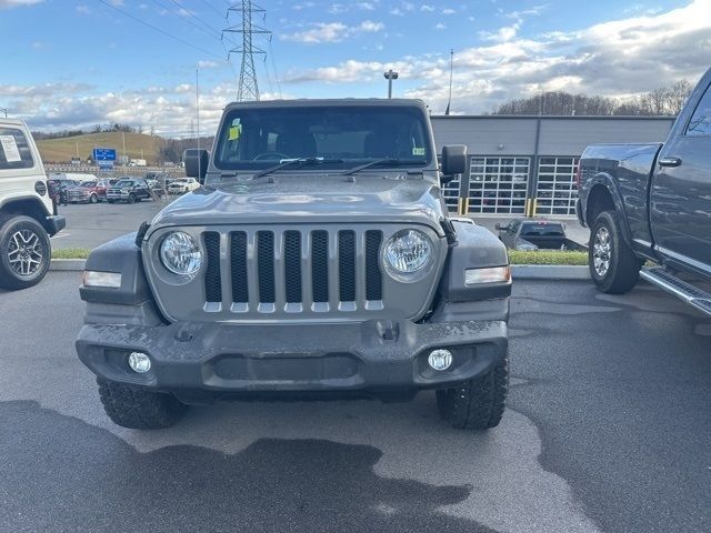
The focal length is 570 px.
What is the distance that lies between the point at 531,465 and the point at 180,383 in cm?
188

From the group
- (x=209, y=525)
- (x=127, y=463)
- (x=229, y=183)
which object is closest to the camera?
(x=209, y=525)

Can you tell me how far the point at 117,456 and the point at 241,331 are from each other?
3.82 feet

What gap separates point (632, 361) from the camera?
14.9 ft

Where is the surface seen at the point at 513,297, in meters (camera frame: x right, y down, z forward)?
(1.81, 0.35, 6.51)

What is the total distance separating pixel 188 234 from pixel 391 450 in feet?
5.37

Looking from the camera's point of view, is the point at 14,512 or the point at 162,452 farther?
the point at 162,452

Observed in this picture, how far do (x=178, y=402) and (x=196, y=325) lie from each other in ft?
3.18

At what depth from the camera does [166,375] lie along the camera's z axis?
8.92 ft

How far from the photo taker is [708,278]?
4.15m

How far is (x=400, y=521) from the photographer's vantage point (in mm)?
2621

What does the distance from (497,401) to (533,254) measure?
17.4 feet

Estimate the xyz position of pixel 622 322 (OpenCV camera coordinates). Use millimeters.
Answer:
(2585, 543, 5523)

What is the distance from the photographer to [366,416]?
3.65 metres

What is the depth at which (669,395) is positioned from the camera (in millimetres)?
3914

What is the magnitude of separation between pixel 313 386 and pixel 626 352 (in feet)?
10.4

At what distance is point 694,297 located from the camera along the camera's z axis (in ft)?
13.8

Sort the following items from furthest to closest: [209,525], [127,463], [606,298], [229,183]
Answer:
[606,298], [229,183], [127,463], [209,525]

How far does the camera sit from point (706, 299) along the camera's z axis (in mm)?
4102

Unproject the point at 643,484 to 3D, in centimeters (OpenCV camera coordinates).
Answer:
(145, 109, 286)

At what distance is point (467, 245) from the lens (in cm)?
297

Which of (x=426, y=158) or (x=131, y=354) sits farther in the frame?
(x=426, y=158)
